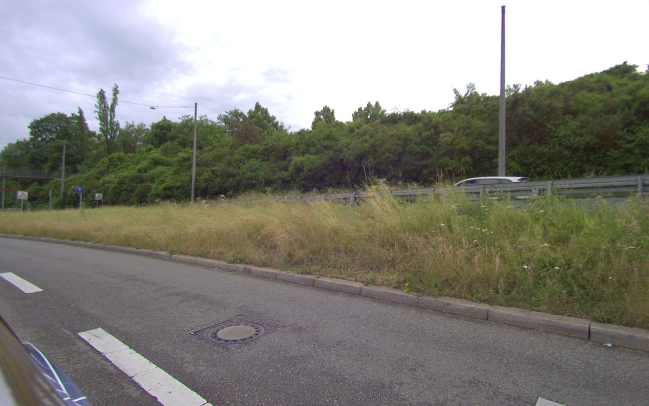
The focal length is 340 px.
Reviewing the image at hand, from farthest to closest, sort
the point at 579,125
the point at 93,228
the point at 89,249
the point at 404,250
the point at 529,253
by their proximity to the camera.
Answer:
the point at 579,125 → the point at 93,228 → the point at 89,249 → the point at 404,250 → the point at 529,253

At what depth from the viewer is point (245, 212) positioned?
11.1 m

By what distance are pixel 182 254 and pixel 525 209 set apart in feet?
28.1

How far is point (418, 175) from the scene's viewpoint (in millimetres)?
24763

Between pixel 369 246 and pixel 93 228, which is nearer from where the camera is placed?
pixel 369 246

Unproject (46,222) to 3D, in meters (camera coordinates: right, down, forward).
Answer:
(-14.51, 1.08, 17.91)

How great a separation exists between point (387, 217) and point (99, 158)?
76.0 metres

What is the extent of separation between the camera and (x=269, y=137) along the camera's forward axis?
149 feet

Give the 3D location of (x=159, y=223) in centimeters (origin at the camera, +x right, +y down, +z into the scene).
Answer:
(-603, 78, 1269)

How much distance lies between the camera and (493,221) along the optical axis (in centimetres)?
638

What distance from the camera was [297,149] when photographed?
1377 inches

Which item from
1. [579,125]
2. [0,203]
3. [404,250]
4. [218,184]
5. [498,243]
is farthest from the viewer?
[0,203]

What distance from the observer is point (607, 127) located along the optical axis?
17.4 m

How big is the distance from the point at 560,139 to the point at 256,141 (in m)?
32.0

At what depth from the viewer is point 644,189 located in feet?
19.6

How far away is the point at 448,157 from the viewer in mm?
22850

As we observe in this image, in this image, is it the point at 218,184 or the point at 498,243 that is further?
the point at 218,184

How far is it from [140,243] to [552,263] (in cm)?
1141

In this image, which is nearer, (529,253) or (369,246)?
(529,253)

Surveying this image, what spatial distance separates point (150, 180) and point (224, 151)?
10.3 m

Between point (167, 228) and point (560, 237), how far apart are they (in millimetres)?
10729

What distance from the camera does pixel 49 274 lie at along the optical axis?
7.63m

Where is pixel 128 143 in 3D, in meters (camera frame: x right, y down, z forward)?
(-45.07, -13.44, 79.64)
